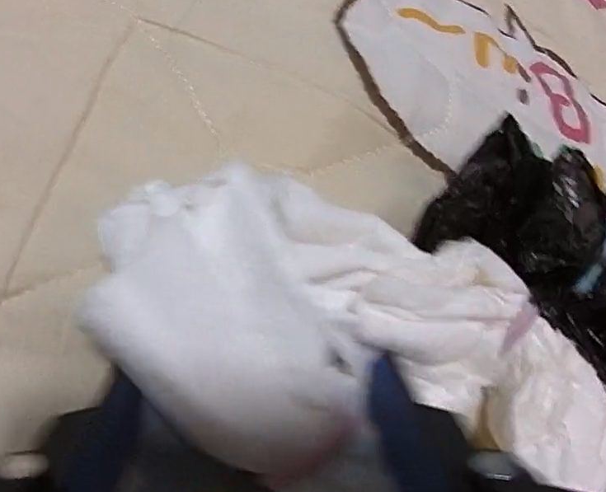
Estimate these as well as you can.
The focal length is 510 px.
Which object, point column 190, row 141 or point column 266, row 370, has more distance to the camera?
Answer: Point column 190, row 141.
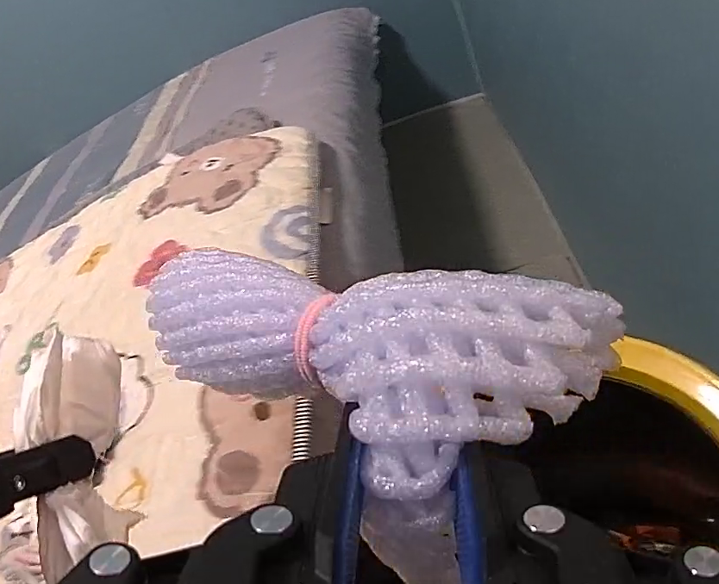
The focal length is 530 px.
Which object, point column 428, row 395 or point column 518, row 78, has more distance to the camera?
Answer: Point column 518, row 78.
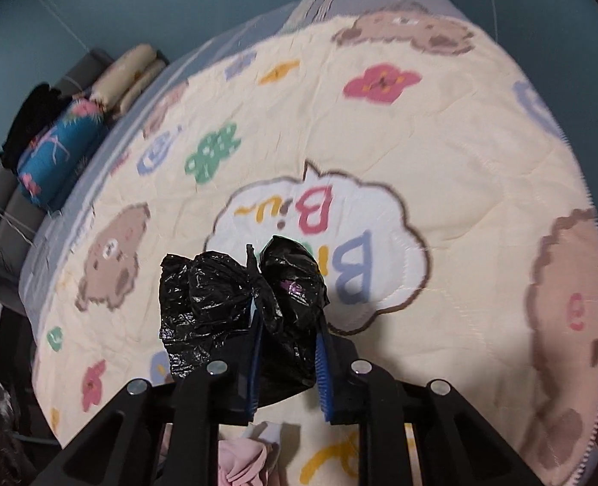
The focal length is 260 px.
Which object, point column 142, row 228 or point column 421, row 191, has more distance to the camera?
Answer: Point column 142, row 228.
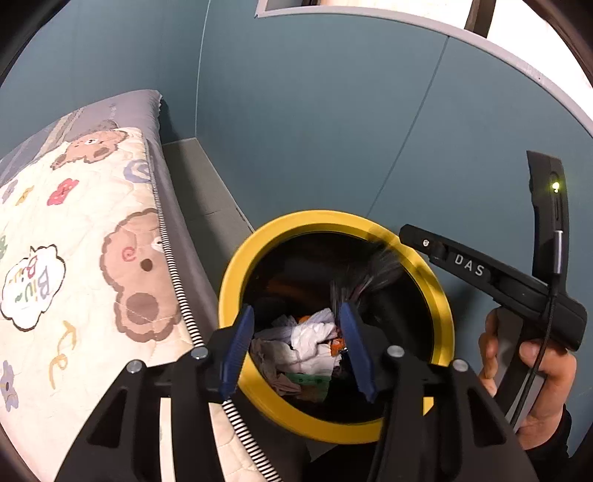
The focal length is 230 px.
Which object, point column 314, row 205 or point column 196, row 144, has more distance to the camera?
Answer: Point column 196, row 144.
